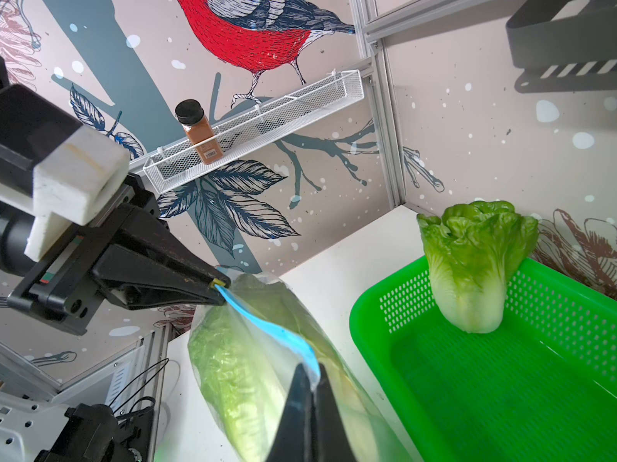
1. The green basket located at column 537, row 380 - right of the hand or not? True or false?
true
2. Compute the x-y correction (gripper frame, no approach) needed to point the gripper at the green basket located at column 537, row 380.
Shift 29.5cm right and 22.5cm down.
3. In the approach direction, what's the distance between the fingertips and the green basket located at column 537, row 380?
Estimated 15.7cm.
